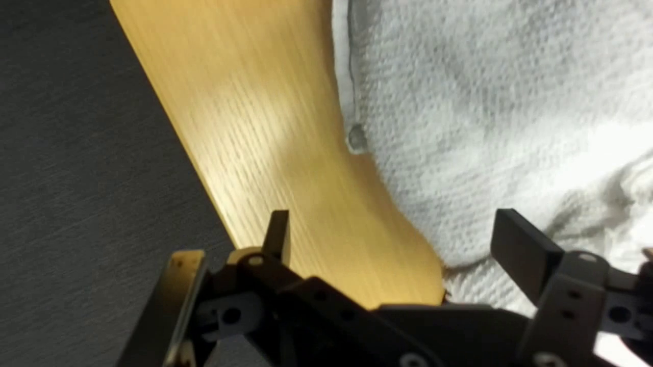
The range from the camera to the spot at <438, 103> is 7.9 in.
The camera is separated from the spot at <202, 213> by 40.6 in.
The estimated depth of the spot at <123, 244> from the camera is 40.8 in.
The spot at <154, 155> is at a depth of 38.6 in.
